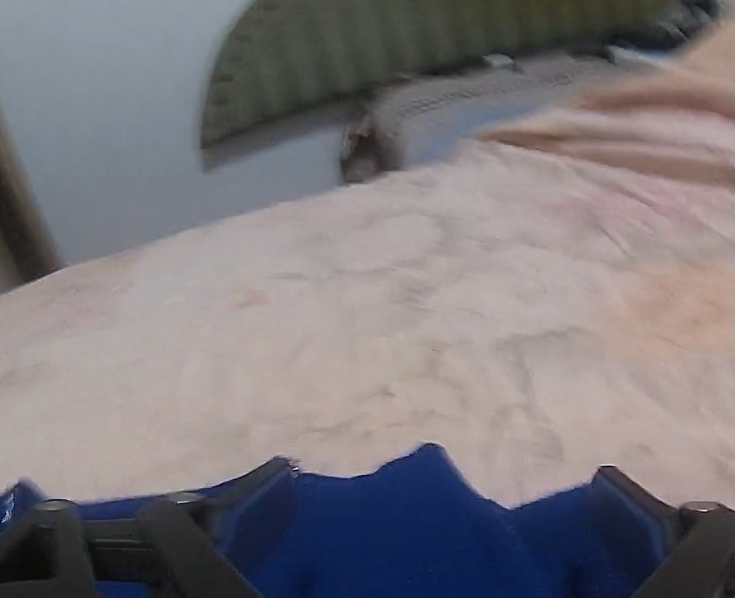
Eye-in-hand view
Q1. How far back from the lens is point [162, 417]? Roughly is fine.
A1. Around 33cm

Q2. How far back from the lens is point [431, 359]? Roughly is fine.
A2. Around 30cm

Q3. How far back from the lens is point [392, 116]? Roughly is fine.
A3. Around 104cm

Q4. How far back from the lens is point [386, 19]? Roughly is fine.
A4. Around 124cm

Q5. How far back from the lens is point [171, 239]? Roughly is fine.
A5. Around 64cm

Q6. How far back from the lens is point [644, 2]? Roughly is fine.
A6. Around 126cm

